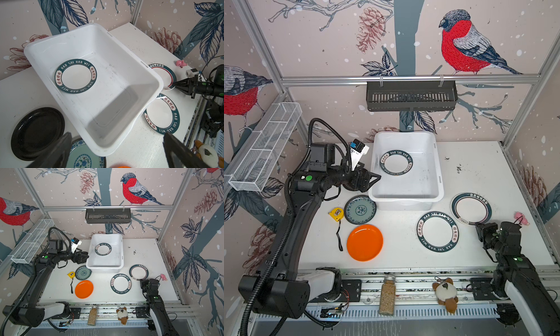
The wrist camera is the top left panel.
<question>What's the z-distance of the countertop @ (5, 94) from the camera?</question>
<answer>From the lens, the countertop @ (5, 94) is about 0.393 m away.</answer>
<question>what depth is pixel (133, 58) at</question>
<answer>The camera is separated from pixel (133, 58) by 0.384 m.</answer>
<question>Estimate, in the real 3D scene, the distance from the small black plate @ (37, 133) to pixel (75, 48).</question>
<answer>distance from the small black plate @ (37, 133) to pixel (75, 48) is roughly 0.351 m</answer>
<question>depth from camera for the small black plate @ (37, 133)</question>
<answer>The distance from the camera to the small black plate @ (37, 133) is 0.338 m.</answer>
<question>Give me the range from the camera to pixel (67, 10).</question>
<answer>The depth of pixel (67, 10) is 0.442 m.</answer>
